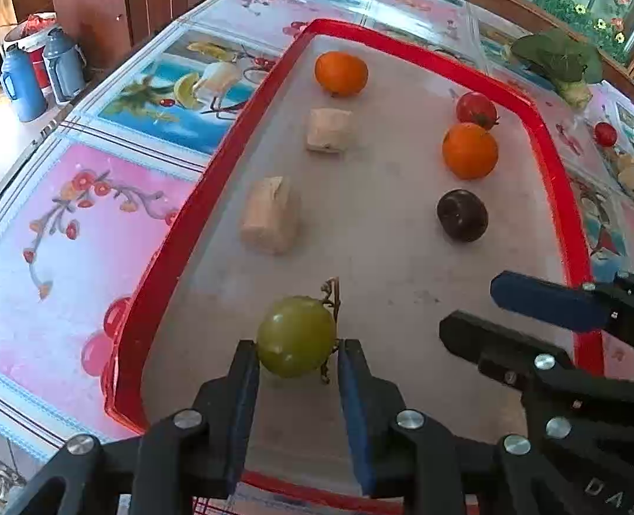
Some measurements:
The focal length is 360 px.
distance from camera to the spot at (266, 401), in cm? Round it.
12cm
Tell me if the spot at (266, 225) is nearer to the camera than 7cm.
no
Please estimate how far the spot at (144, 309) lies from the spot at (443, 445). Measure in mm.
101mm
